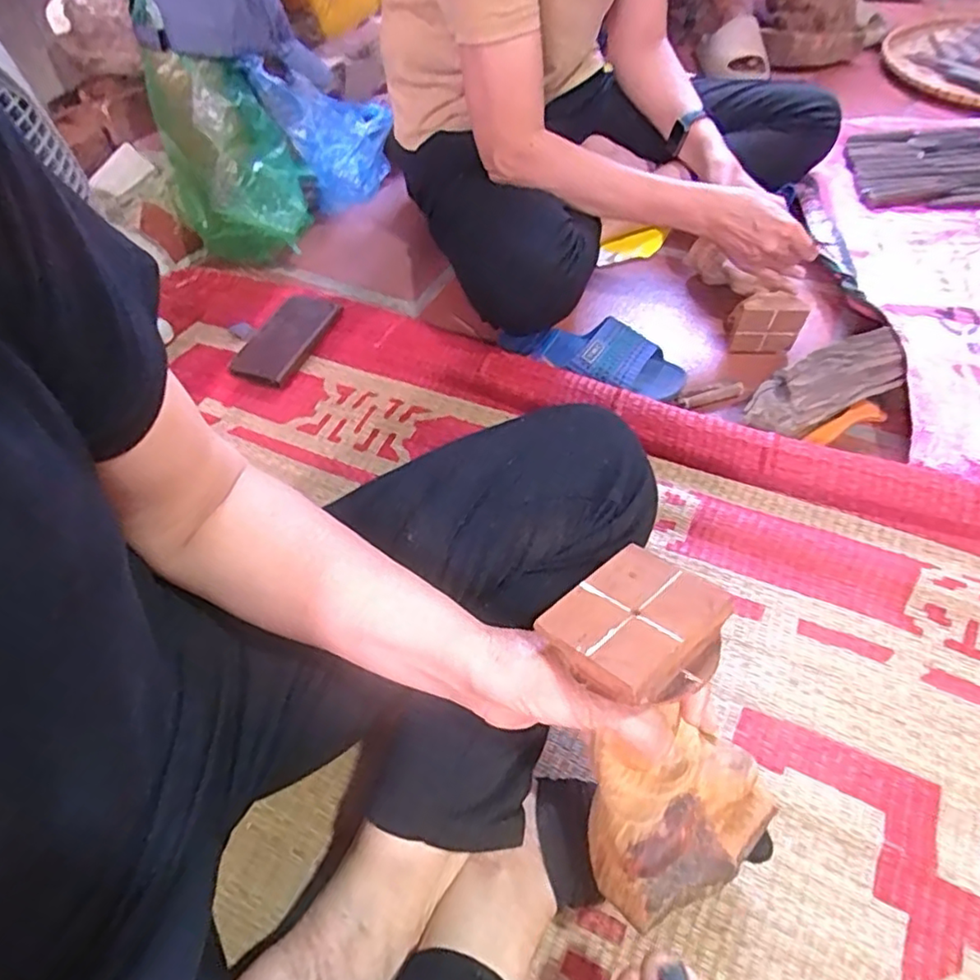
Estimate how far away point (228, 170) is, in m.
0.770
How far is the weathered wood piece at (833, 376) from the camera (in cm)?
66.1
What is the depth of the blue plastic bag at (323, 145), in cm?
89.6
